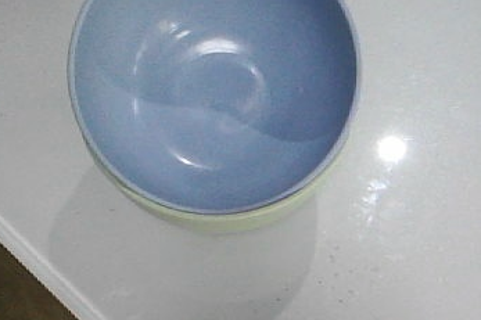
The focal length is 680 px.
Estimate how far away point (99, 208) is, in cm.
37.3
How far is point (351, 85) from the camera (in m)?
0.321
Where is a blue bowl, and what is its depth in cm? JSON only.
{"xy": [212, 50], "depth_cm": 37.1}
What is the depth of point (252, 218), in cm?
31.0
